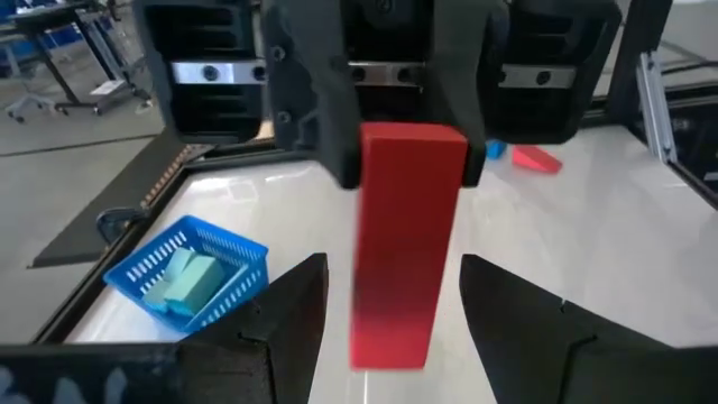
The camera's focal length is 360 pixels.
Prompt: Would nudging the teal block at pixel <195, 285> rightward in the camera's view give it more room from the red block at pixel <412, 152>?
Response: No.

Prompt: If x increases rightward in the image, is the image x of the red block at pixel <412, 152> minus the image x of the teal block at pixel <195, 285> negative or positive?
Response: Positive.

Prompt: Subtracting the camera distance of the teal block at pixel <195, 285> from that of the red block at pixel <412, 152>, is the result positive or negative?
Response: Negative.

